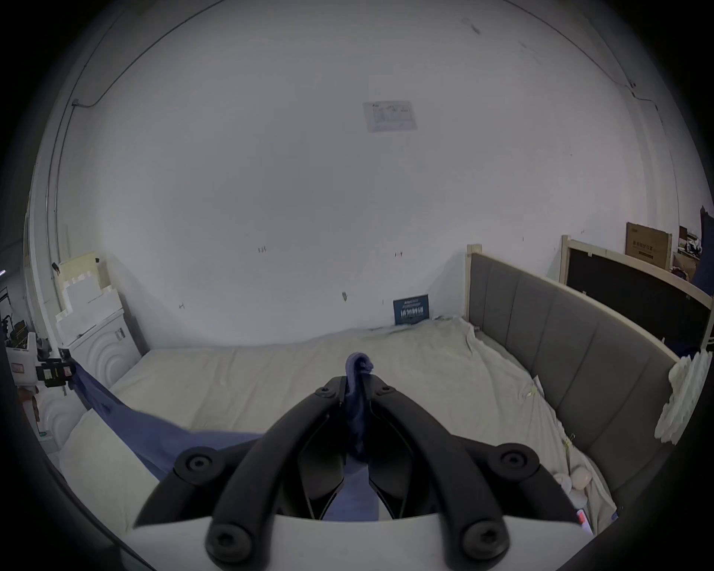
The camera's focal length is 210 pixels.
**The spot at x=513, y=370 and the spot at x=380, y=196: which one is nearer to the camera?**
The spot at x=513, y=370

**The spot at x=404, y=363 and the spot at x=283, y=188: which one is nearer to the camera?**
The spot at x=404, y=363

**The spot at x=356, y=294 and the spot at x=425, y=343: which one is nearer to the camera?**
The spot at x=425, y=343

**depth from camera for the spot at x=462, y=353**
Approximately 67.3 cm

**Now find how far the spot at x=380, y=196 is from the spot at x=404, y=363.**
Approximately 68.4 cm

**Distance, the spot at x=283, y=188 to the spot at x=462, y=353?**
Approximately 98.0 cm

